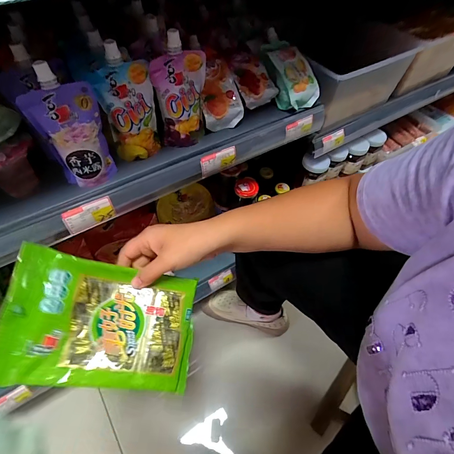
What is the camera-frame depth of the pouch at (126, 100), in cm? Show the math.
Edge pixels: (111, 39), (137, 160)
True size parallel to the image plane ≈ 18.2 cm
Size in pixels = sqrt((137 - 111)^2 + (160 - 39)^2) = 124 px
Focal length ≈ 290 px
Depth = focal length * true size / size in pixels = 290 * 18.2 / 124 = 42.6 cm
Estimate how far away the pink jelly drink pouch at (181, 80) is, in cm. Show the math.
Edge pixels: (177, 29), (177, 146)
True size parallel to the image plane ≈ 18.2 cm
Size in pixels = 146 - 29 = 117 px
Depth = focal length * true size / size in pixels = 290 * 18.2 / 117 = 45.1 cm
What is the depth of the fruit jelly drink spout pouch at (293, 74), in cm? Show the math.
Edge pixels: (272, 27), (297, 110)
True size parallel to the image plane ≈ 17.2 cm
Size in pixels = sqrt((297 - 272)^2 + (110 - 27)^2) = 87 px
Depth = focal length * true size / size in pixels = 290 * 17.2 / 87 = 57.3 cm
